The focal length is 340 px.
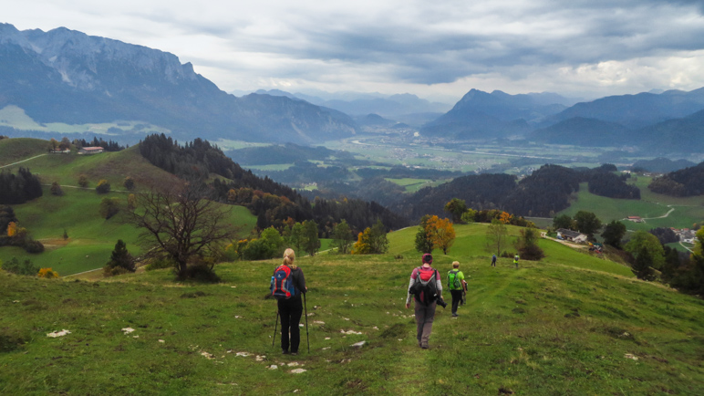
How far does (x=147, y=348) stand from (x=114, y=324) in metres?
3.24

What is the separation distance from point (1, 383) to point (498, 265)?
129 ft

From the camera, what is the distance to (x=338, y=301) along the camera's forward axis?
77.5 feet

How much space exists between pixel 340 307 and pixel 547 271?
23663 millimetres

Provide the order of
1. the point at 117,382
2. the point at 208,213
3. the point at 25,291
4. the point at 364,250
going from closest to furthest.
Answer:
the point at 117,382 < the point at 25,291 < the point at 208,213 < the point at 364,250

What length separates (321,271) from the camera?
117 feet

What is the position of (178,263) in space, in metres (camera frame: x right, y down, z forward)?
(-14.50, 5.44, 28.34)

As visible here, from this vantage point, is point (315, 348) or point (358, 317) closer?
point (315, 348)

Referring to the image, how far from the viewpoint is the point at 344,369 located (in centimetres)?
1077

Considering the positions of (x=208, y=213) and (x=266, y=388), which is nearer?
(x=266, y=388)

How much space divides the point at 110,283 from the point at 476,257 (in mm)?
43827

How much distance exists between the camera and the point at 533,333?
1488cm

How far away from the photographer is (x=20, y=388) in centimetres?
772

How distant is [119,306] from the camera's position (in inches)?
678

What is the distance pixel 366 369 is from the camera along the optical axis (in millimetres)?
10461

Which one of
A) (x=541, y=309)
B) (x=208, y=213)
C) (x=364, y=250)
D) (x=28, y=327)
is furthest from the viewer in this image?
(x=364, y=250)

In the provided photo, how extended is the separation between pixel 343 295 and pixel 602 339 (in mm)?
16323

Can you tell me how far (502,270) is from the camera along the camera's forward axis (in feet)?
109

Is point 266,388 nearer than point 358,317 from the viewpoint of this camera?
Yes

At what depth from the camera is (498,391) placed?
8875 mm

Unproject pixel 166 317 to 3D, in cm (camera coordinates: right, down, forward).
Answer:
(-896, 574, 1639)

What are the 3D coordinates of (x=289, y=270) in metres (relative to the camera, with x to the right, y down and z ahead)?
(-2.35, 2.72, 12.75)

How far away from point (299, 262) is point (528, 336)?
31.6 m
